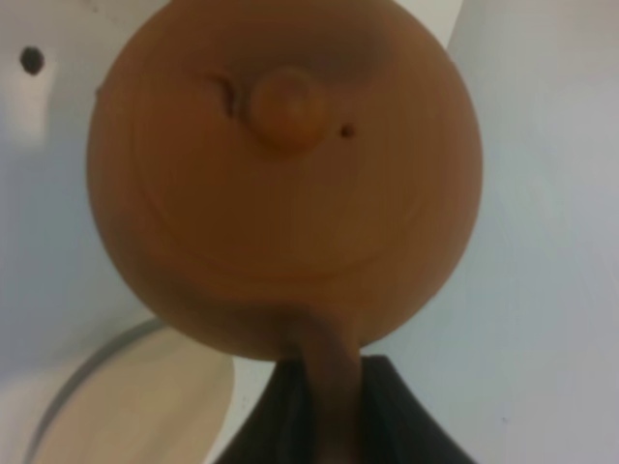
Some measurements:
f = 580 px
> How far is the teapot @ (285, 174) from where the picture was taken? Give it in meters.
Somewhere near 0.132 m.
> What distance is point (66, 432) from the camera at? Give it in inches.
Maybe 9.1 in.
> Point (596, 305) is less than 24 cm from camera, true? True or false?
false
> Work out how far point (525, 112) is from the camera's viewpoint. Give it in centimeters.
Close to 39.9 cm.
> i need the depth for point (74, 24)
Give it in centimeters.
It's 17.6 cm away.
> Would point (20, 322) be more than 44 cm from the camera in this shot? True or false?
false
